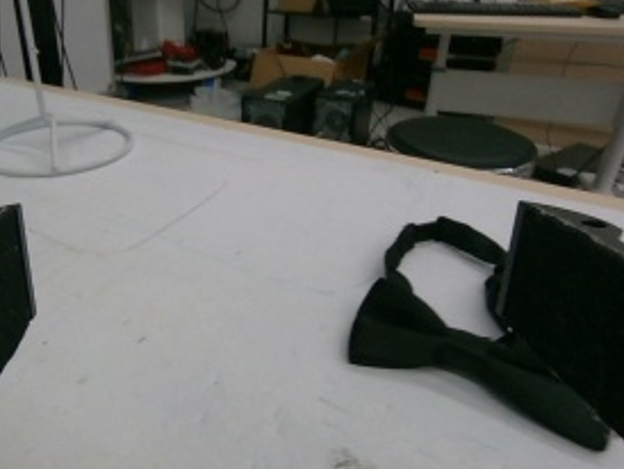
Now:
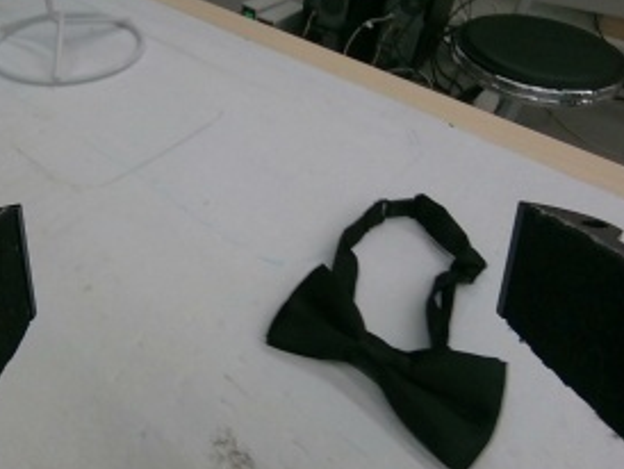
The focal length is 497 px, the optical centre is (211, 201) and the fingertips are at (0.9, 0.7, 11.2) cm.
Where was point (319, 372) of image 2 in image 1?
[413, 380]
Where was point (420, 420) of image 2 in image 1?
[537, 402]
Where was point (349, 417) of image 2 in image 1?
[462, 417]
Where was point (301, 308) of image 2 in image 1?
[373, 321]
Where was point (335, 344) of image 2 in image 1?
[422, 347]
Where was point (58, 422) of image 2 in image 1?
out of view
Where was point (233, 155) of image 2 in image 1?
[250, 213]
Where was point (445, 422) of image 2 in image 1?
[563, 397]
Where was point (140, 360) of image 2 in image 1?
[222, 399]
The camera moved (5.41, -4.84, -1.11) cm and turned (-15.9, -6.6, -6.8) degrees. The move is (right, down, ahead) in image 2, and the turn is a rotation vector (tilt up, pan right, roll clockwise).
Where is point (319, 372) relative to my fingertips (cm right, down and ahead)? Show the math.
In image 1: (413, 380)
Lens distortion: small
Corrected for the turn = (413, 380) rotated by (15.9, 6.6, 6.8) degrees = (453, 265)
Disparity in x = 453 − 319 = 134 px
Pixels from centre = 453 − 211 = 242 px
Depth = (focal length × move right − pixels from centre × move ahead) ÷ disparity = (497 × 5.41 − 242 × (-1.11)) ÷ 134 = (2688.77 − (-268.62)) ÷ 134 = 2957.39 ÷ 134 = 22.1 cm
Right of the camera = (x − centre x) × depth ÷ focal length = (319 − 211) × 22.1 ÷ 497 = 4.8 cm
Down from the camera = (y − centre y) × depth ÷ focal length = (372 − 201) × 22.1 ÷ 497 = 7.6 cm
Offset = (right, down, depth) − fingertips = (4.8, 7.6, 22.1) − (0.9, 0.7, 11.2) = (3.9, 6.9, 10.9) cm
Between the fingers? no
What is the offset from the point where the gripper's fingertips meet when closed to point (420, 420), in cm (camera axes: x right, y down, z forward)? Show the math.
In image 1: (537, 402)
Lens distortion: small
Corrected for the turn = (537, 402) rotated by (15.9, 6.6, 6.8) degrees = (575, 303)
Disparity in x = 575 − 420 = 155 px
Pixels from centre = 575 − 211 = 364 px
Depth = (focal length × move right − pixels from centre × move ahead) ÷ disparity = (497 × 5.41 − 364 × (-1.11)) ÷ 155 = (2688.77 − (-404.04)) ÷ 155 = 3092.81 ÷ 155 = 20.0 cm
Right of the camera = (x − centre x) × depth ÷ focal length = (420 − 211) × 20.0 ÷ 497 = 8.4 cm
Down from the camera = (y − centre y) × depth ÷ focal length = (420 − 201) × 20.0 ÷ 497 = 8.8 cm
Offset = (right, down, depth) − fingertips = (8.4, 8.8, 20.0) − (0.9, 0.7, 11.2) = (7.5, 8.1, 8.8) cm
Between the fingers? no
